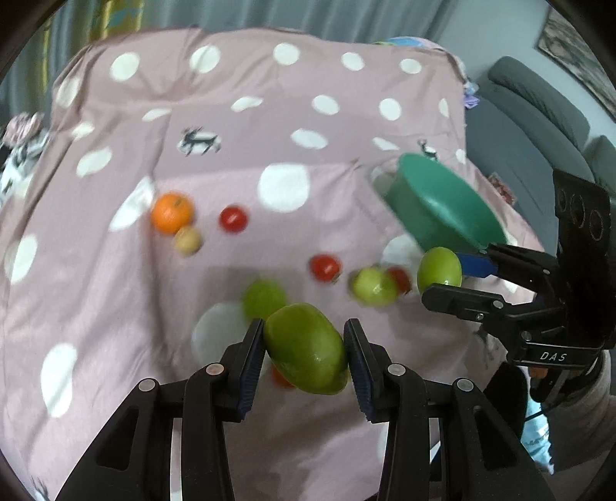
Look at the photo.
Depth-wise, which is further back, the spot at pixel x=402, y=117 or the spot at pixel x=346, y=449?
The spot at pixel x=402, y=117
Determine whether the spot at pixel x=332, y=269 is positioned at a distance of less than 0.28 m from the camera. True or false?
True
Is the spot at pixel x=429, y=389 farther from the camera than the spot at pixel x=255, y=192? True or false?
False
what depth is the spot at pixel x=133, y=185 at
0.235 m
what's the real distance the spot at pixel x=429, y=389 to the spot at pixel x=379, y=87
0.729 m
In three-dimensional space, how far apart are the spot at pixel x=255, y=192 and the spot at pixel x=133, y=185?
0.167 m
